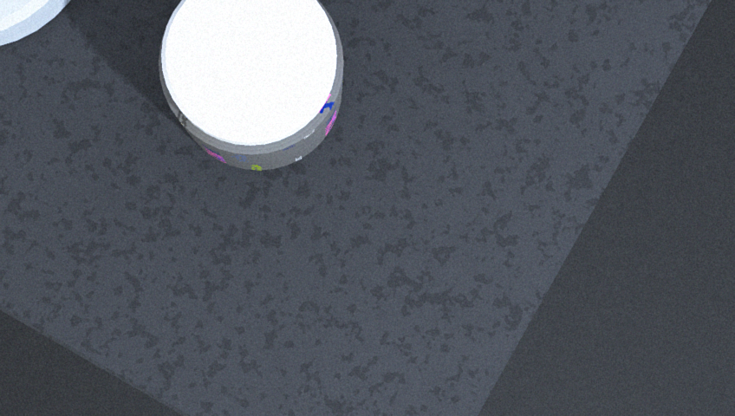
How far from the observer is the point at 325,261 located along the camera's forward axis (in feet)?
2.317

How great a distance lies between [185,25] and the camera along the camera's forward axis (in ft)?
2.024

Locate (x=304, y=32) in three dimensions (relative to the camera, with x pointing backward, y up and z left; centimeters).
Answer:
(-61.8, 7.4, 2.6)

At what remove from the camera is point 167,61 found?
0.616 m

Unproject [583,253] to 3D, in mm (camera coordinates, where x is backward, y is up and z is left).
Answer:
(-1365, -42, -200)

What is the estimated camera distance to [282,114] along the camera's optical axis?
61.5 cm

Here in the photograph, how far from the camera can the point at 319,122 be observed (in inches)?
25.00

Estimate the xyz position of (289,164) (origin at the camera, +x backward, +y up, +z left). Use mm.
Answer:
(-709, 21, 37)

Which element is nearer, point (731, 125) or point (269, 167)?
point (269, 167)

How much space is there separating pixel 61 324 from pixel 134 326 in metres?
0.035

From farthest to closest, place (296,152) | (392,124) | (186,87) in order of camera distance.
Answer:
(392,124) → (296,152) → (186,87)

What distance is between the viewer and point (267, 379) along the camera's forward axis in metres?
0.701

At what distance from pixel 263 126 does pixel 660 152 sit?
823 millimetres

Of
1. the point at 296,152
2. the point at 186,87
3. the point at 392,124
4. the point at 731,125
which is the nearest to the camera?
the point at 186,87

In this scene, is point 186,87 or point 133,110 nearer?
point 186,87

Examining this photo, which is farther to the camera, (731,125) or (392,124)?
(731,125)

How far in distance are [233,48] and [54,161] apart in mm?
137

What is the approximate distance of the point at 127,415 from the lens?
1.343 metres

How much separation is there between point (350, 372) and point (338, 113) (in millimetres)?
124

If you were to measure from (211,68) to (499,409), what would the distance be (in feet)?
2.617

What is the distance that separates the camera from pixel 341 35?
714 mm

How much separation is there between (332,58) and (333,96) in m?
0.023

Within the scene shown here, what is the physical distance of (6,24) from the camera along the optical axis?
2.224 ft
